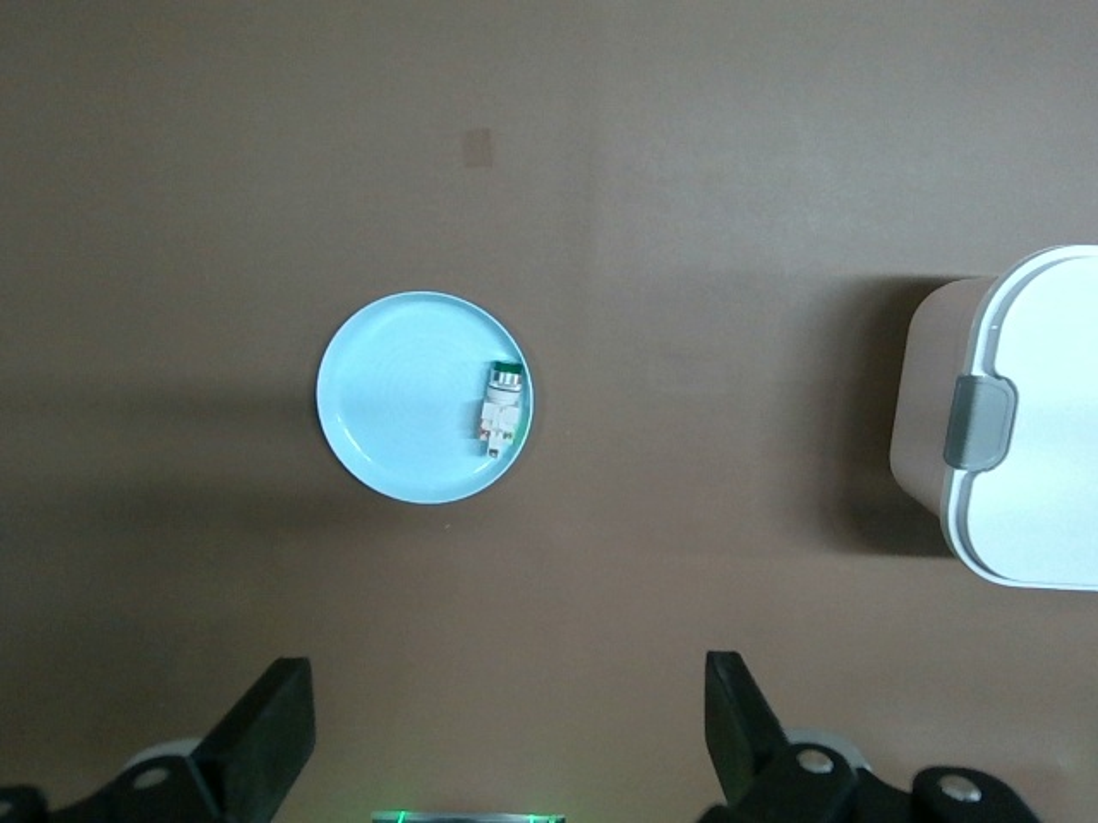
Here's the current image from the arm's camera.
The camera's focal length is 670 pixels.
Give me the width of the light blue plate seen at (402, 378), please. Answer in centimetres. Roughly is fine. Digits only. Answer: 18
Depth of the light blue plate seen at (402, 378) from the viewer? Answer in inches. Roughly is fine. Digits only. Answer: 23
